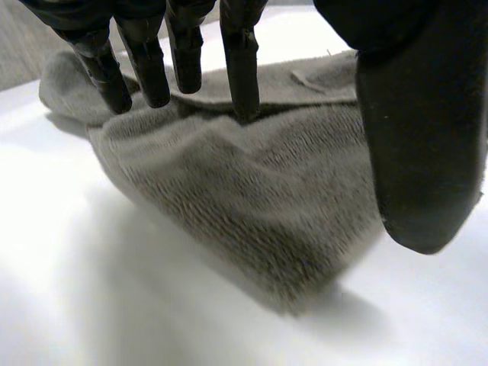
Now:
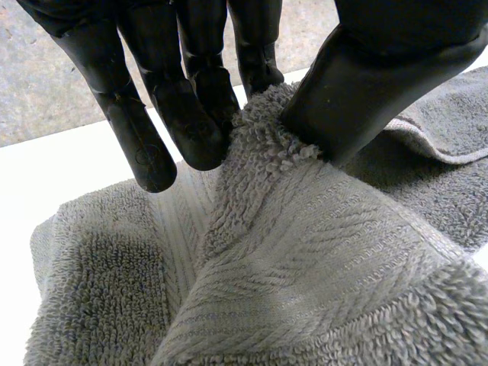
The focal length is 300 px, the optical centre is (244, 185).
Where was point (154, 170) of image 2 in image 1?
moved
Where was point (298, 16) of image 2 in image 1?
out of view
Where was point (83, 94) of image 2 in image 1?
out of view
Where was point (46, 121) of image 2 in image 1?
out of view
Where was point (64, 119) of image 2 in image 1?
out of view
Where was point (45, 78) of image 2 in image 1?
out of view
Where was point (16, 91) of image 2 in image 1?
out of view
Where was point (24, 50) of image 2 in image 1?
out of view
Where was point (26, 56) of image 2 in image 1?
out of view
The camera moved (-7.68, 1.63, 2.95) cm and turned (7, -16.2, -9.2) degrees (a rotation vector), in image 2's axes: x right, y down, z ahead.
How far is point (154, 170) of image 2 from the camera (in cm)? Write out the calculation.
Same point in image 1: it moved, so can't triangulate
Depth ≈ 10.2 cm
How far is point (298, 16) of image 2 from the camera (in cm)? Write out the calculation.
Same point in image 1: out of view, so can't triangulate
Depth ≈ 68.6 cm
